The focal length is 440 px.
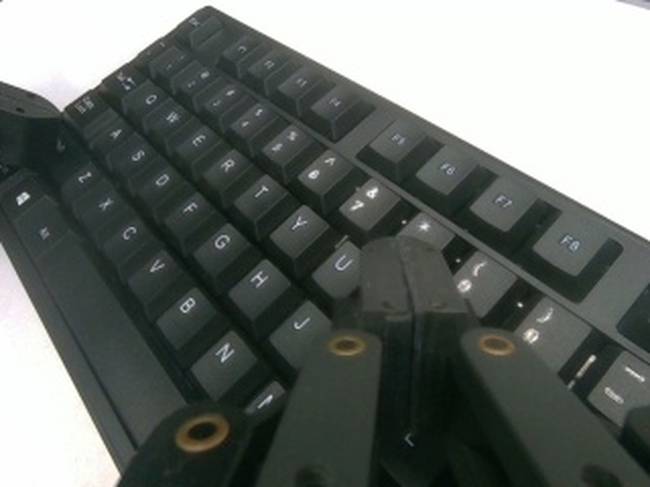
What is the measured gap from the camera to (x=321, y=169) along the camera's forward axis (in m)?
0.134

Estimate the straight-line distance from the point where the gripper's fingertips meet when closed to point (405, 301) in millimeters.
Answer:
38

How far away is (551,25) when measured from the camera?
0.574 ft

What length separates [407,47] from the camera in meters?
0.189

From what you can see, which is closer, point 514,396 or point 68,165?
point 514,396

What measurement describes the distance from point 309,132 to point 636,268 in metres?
0.102

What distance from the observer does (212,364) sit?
112 mm

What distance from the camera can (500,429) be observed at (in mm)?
52

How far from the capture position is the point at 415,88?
0.175 meters

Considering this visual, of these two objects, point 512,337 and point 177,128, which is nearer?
point 512,337

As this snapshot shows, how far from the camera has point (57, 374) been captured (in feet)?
0.483

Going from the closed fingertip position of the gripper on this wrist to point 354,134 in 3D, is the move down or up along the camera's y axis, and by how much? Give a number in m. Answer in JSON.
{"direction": "up", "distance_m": 0.042}

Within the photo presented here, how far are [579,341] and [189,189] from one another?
120 millimetres

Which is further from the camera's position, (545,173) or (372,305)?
(545,173)

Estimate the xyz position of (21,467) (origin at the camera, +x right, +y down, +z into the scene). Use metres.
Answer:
(-0.088, 0.065, 0.134)

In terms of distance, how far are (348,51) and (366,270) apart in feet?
0.477

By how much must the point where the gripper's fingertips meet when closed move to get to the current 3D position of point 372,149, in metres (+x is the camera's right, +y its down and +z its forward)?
(-0.002, -0.035, 0.021)

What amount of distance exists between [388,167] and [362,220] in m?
0.020

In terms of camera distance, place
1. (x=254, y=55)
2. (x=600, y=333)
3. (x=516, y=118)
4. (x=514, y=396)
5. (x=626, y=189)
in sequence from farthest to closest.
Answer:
(x=254, y=55), (x=516, y=118), (x=626, y=189), (x=600, y=333), (x=514, y=396)

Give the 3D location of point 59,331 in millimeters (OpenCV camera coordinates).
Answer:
(-79, 27, 138)

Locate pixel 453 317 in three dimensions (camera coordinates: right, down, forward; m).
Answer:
(0.021, 0.012, 0.070)

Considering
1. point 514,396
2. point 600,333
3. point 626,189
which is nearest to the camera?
point 514,396

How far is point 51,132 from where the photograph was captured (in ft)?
0.565

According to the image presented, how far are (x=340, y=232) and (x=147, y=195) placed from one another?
0.223 ft

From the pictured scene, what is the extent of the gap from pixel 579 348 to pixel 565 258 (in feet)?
0.070

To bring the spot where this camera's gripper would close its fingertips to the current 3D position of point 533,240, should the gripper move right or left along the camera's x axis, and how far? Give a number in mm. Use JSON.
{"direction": "right", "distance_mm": 34}

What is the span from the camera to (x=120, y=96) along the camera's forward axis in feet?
0.604
